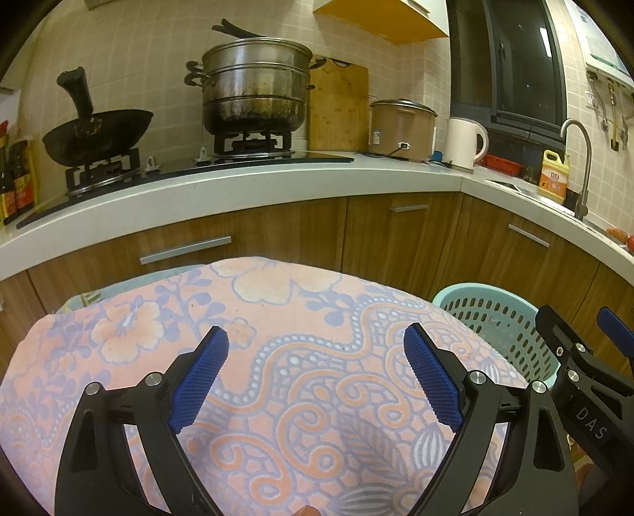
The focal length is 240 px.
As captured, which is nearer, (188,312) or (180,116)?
(188,312)

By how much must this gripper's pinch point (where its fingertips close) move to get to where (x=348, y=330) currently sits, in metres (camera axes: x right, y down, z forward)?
(0.030, 0.028, 0.087)

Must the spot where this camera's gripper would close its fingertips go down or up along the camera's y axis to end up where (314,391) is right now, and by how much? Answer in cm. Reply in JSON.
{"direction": "down", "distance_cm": 6.0}

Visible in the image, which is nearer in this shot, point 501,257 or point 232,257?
point 232,257

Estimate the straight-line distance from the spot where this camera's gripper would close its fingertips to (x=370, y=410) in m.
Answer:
0.08

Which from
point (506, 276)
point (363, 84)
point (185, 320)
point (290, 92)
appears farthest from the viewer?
point (363, 84)

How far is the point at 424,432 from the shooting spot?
130 mm

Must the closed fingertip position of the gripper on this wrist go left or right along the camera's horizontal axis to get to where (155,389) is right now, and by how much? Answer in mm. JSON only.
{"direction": "left", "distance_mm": 55}

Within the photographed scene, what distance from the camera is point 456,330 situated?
0.22 metres

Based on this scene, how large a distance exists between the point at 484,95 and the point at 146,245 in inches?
62.16

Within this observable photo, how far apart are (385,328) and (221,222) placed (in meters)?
0.27

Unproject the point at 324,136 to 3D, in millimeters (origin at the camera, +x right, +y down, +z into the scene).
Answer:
(32, -526, 923)

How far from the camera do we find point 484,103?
88.3 cm

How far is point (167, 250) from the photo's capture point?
11.91 inches

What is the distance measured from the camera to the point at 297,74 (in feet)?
1.53

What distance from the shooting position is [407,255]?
0.65 metres

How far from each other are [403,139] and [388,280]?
1.725 feet

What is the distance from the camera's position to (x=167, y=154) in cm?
67.0

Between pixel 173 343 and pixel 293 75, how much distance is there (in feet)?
1.95

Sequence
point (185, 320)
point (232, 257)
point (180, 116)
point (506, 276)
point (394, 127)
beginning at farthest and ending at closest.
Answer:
point (394, 127), point (180, 116), point (506, 276), point (232, 257), point (185, 320)

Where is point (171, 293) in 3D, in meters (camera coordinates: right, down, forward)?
(-0.161, 0.034, 0.234)

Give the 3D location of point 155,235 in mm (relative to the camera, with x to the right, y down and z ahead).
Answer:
(-225, -38, 285)

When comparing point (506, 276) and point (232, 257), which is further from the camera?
point (506, 276)

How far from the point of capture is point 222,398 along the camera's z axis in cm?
14.3

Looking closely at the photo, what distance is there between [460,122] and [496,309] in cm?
82.8

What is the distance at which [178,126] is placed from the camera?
64.7 cm

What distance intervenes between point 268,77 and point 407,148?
563mm
